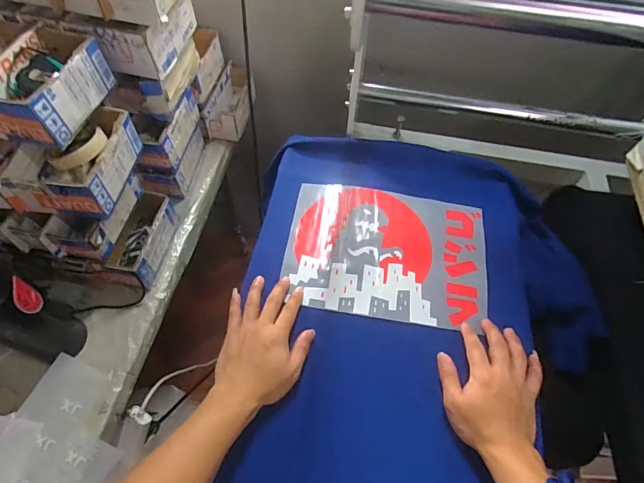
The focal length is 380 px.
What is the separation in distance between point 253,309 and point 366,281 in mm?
168

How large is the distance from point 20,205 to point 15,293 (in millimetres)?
134

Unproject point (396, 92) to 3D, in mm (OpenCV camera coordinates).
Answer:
(142, -283, 716)

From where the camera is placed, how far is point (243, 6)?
28.76 inches

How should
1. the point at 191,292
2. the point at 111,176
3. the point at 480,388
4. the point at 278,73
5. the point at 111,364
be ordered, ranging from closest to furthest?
the point at 480,388 < the point at 111,176 < the point at 111,364 < the point at 278,73 < the point at 191,292

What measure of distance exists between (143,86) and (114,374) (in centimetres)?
46.6

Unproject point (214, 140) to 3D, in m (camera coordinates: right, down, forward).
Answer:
(-0.244, -0.229, 0.853)

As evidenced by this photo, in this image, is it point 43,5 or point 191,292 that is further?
point 191,292

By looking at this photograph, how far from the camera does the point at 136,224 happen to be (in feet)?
2.436

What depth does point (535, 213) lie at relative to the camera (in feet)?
2.199

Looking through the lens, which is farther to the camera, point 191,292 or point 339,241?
point 191,292

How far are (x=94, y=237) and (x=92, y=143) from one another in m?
0.141

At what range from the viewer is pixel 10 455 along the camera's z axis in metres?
0.538

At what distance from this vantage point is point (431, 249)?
586 millimetres

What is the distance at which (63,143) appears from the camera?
1.655 feet

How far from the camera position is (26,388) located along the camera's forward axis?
61.1 centimetres

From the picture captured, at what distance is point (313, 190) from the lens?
2.080ft

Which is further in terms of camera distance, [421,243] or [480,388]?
[421,243]

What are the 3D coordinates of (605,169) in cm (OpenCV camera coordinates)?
(63.4, -16.1, 84.3)

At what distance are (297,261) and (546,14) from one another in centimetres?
49.3

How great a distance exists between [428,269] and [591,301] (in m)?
0.251

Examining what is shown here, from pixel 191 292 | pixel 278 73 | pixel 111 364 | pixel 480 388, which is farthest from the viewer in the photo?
pixel 191 292

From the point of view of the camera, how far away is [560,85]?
2.747ft
